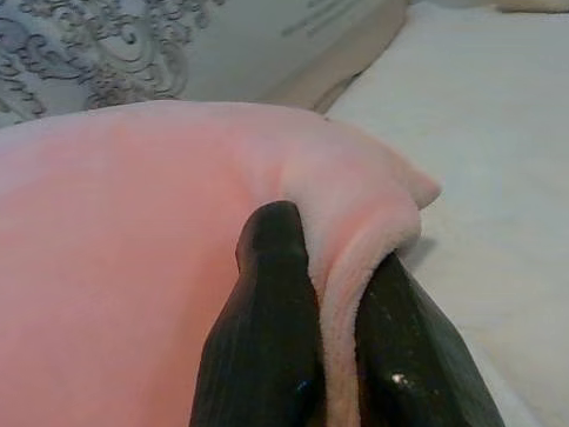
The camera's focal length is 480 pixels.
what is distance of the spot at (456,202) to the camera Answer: approximately 0.494 m
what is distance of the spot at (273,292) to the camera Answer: approximately 0.065 m
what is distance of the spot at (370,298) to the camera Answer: approximately 0.066 m
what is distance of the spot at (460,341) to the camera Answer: approximately 0.063 m
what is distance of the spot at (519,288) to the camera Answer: approximately 0.387 m
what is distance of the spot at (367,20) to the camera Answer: approximately 0.995 m
